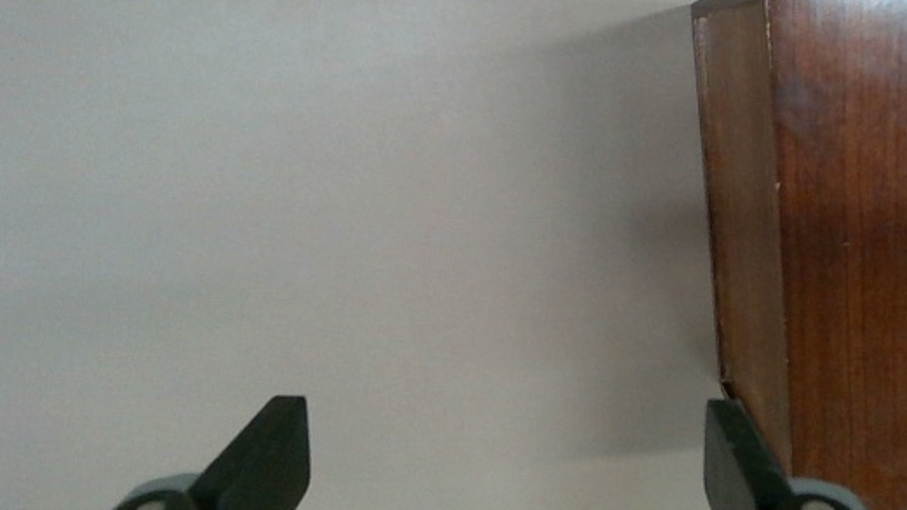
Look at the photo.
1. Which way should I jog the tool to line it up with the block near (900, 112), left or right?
Right
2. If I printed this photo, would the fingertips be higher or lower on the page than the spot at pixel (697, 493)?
Higher
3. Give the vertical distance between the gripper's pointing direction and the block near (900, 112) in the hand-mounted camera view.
Up: 0.081 m
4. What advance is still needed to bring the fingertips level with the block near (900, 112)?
0.209 m
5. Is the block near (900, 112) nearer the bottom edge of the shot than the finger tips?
No
